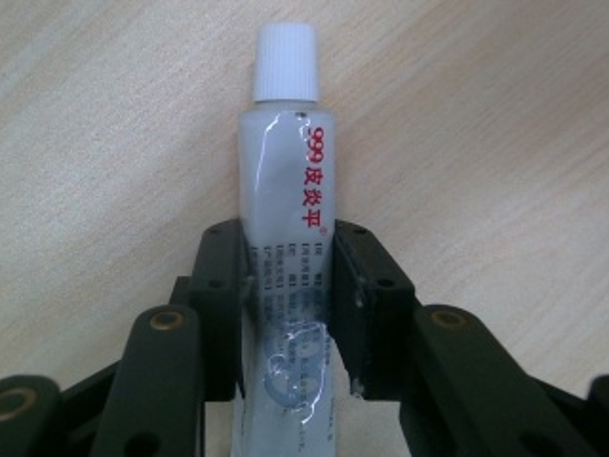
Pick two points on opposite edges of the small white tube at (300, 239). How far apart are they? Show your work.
Real size ≈ 1.8 cm
Opposite edges: (248, 239), (332, 239)
Apparent size = 332 - 248 = 84 px
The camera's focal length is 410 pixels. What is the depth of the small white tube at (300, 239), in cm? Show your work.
Distance = focal length × real size / apparent size = 410 × 1.8 / 84 = 8.8 cm
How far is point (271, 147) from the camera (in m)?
0.09
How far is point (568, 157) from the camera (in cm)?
11.2
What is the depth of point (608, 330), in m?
0.12
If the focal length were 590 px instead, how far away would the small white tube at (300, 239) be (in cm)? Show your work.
Distance = focal length × real size / apparent size = 590 × 1.8 / 84 = 12.6 cm
